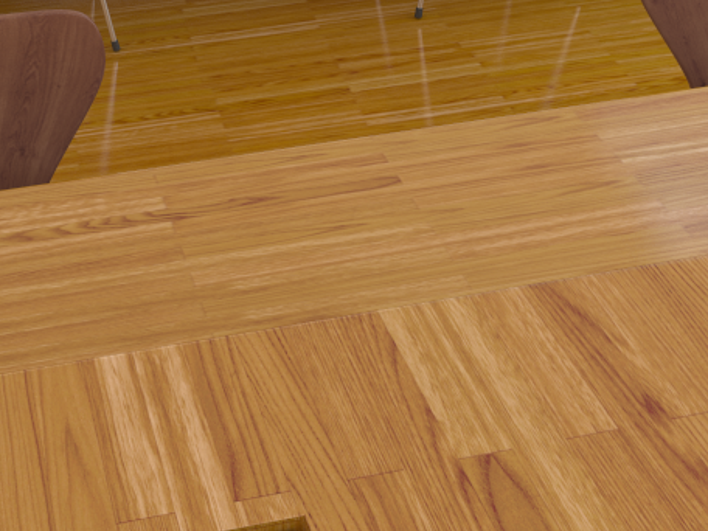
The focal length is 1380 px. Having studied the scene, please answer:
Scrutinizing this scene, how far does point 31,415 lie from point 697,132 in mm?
1128

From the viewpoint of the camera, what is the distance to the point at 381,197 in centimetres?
146

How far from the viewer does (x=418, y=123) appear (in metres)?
2.81

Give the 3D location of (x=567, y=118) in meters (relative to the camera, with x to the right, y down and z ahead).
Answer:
(0.24, -0.17, 1.61)

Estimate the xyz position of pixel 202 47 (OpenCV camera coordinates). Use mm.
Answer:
(-342, -494, 3087)

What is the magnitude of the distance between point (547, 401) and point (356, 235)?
79 centimetres

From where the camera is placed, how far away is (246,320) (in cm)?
129

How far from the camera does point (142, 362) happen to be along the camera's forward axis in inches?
25.2

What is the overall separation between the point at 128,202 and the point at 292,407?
864mm

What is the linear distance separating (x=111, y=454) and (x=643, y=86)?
8.23ft

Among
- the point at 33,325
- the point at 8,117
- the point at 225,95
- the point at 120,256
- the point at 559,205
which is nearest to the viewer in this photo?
the point at 33,325

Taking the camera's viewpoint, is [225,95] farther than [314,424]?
Yes

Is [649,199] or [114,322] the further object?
[649,199]

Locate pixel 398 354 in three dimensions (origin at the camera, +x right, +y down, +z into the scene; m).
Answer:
(0.02, 0.04, 0.65)

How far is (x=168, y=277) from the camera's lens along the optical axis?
1.34 metres

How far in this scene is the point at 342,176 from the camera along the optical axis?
150 cm

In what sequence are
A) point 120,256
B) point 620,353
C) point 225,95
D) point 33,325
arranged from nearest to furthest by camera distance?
point 620,353
point 33,325
point 120,256
point 225,95

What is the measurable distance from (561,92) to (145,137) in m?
0.88

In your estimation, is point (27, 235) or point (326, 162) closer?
point (27, 235)

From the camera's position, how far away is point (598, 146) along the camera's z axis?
5.10 ft

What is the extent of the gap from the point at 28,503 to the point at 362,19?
274 cm

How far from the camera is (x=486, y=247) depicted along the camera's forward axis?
139cm

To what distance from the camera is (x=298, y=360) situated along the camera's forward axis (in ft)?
2.12
